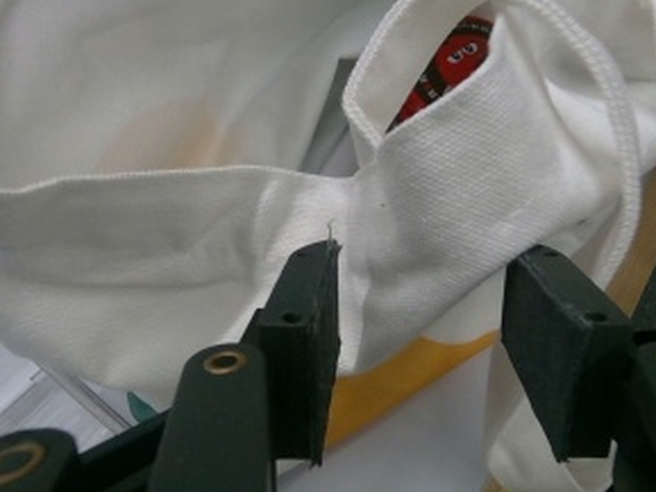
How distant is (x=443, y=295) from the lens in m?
0.100

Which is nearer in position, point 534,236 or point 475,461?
point 534,236

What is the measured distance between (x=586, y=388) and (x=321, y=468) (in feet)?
0.465

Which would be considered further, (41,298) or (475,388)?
(475,388)

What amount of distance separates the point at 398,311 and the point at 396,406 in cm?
10.6

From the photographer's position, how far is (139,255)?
0.145 metres

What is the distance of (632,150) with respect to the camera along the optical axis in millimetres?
94

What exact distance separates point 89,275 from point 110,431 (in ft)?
0.343

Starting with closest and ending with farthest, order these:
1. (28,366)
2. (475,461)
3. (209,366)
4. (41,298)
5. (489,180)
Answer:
(209,366) < (489,180) < (41,298) < (475,461) < (28,366)

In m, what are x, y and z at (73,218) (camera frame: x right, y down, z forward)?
(-0.061, -0.007, 0.124)

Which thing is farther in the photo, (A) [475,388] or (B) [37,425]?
(B) [37,425]

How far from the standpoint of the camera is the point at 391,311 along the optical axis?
0.109 meters

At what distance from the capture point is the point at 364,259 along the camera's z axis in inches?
4.46

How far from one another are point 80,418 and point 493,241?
0.203 metres

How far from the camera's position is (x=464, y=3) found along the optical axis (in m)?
0.101

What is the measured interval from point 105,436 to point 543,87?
21.3cm

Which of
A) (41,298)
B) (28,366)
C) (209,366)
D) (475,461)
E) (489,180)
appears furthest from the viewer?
(28,366)

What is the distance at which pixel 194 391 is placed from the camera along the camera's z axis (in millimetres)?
65

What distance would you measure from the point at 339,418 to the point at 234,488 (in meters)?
0.150

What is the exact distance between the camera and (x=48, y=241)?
127 mm

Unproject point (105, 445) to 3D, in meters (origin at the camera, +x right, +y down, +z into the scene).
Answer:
(-0.029, 0.026, 0.067)

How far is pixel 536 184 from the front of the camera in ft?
0.302

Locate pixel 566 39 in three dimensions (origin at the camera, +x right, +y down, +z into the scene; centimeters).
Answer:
(4.8, -4.1, 9.4)
